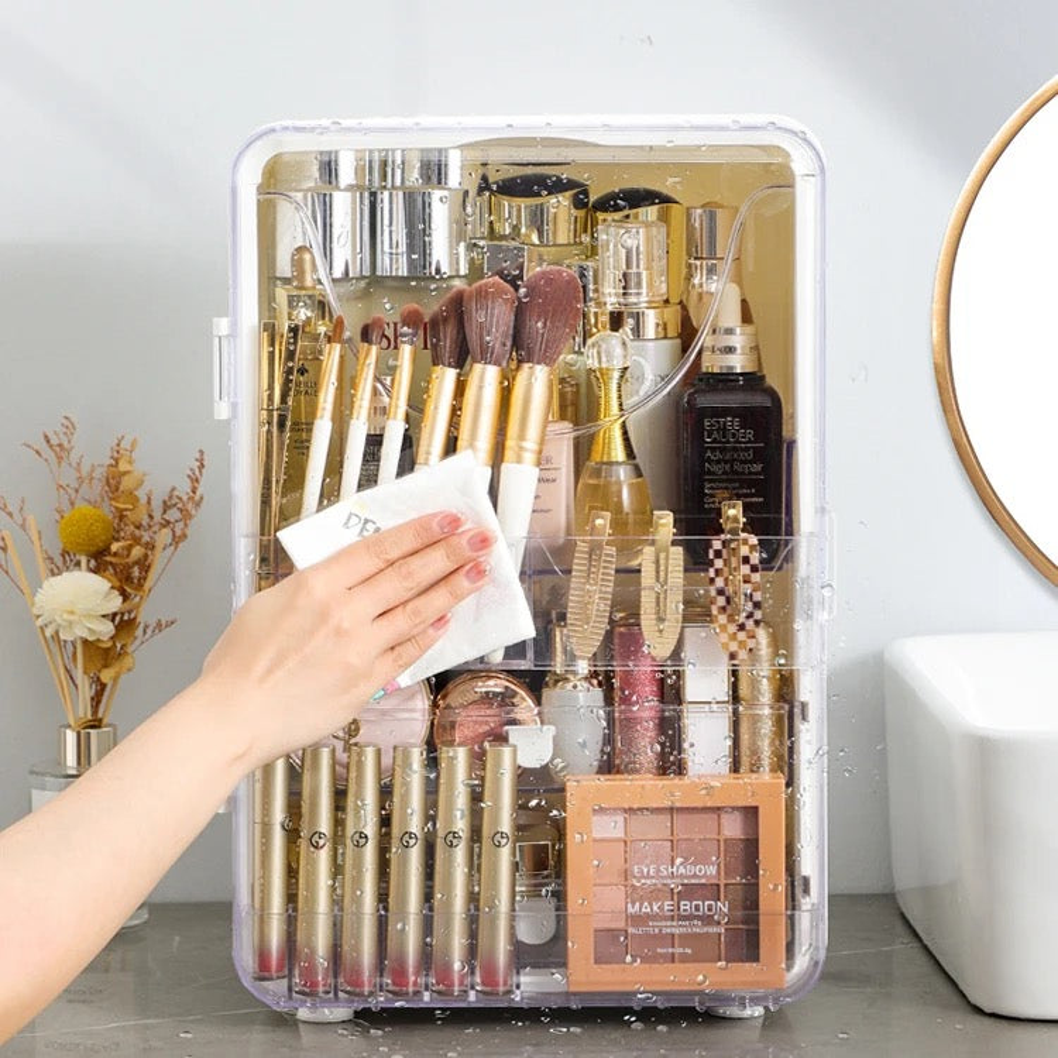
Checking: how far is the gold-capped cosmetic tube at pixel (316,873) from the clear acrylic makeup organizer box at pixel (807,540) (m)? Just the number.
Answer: 0.258
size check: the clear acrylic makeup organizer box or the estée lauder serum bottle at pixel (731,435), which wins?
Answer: clear acrylic makeup organizer box
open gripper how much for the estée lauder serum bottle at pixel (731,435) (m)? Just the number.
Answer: 0.045
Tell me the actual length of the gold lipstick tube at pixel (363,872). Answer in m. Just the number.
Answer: 0.108
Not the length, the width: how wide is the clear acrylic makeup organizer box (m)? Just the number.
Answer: 0.258
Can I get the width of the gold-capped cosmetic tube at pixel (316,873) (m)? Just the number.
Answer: 0.015
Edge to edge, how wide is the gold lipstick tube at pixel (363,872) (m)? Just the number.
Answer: 0.015
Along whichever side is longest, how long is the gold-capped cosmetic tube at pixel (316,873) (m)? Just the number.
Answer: 0.108
